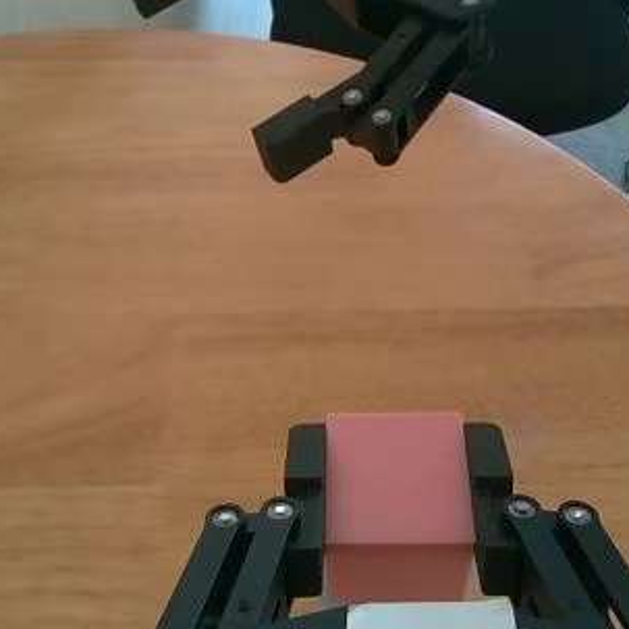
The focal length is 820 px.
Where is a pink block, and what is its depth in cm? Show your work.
Pixel: (399, 480)
Endpoints: (326, 507), (470, 507)
Size in pixels = 470 − 326 = 144 px
Actual size ≈ 2.7 cm
Distance from the camera = focal length × actual size ÷ size in pixels = 820 × 2.7 ÷ 144 = 15.4 cm
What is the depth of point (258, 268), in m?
0.35
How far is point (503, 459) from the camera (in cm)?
15.6
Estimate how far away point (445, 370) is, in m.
0.31
